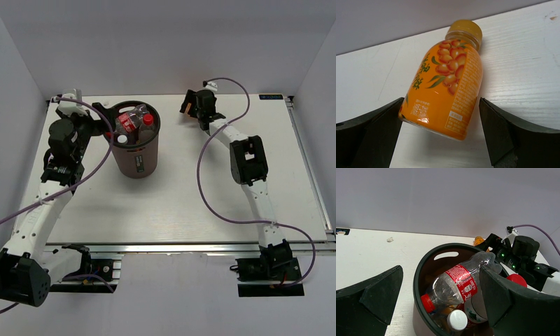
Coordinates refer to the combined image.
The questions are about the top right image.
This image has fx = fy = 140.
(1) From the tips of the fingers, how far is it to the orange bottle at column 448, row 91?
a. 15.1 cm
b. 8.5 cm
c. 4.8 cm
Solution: c
